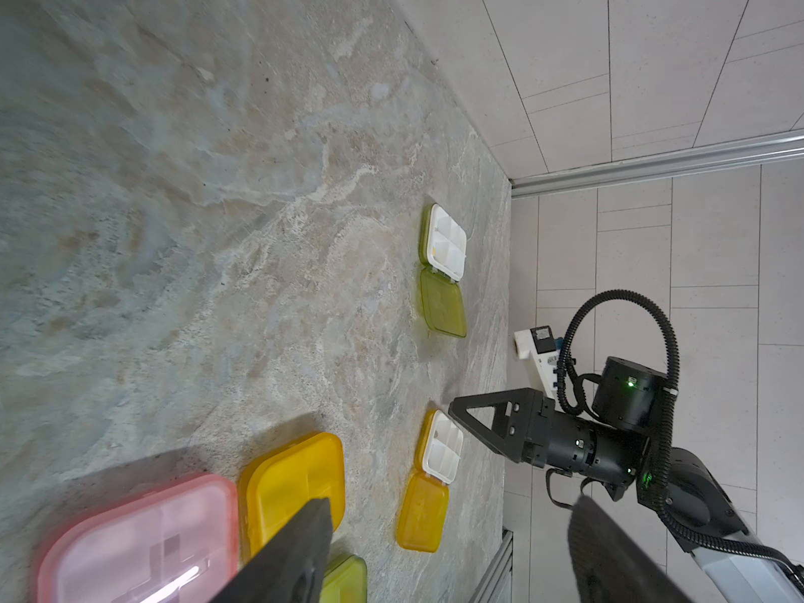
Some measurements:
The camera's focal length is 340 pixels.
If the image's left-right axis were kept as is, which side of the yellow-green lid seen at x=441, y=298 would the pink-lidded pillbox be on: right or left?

left

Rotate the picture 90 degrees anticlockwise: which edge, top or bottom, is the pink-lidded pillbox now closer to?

bottom

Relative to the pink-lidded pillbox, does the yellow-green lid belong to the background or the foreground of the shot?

the background

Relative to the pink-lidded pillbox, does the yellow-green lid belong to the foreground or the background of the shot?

the background

